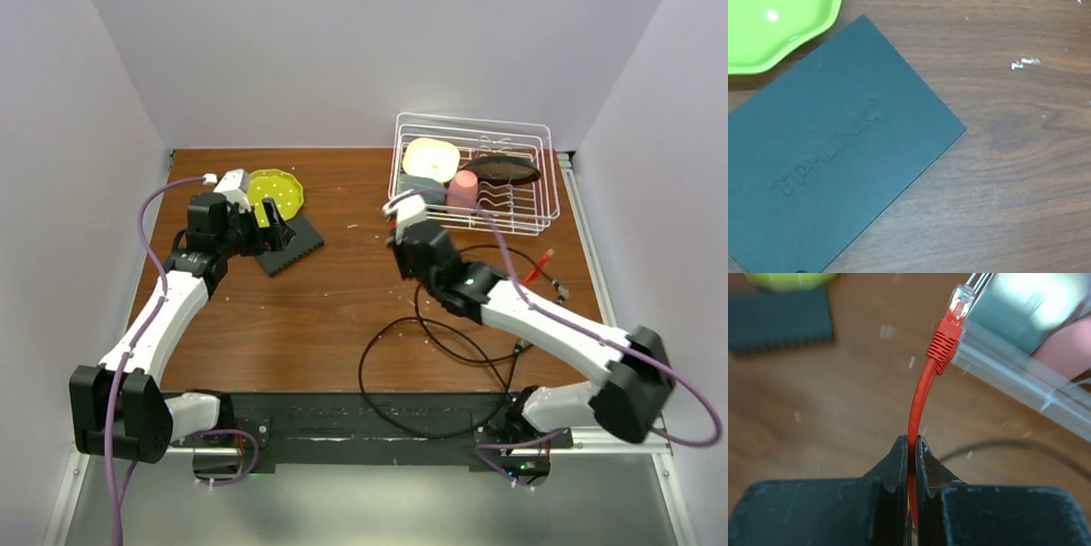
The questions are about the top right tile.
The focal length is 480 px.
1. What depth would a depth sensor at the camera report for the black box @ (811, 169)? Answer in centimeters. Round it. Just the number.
29
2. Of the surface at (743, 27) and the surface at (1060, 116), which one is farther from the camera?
surface at (1060, 116)
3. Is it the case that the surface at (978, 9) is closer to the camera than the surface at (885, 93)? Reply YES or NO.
NO
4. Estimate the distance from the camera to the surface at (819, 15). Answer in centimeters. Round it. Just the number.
33
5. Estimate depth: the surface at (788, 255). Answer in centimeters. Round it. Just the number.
28
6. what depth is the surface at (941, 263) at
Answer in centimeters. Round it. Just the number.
32
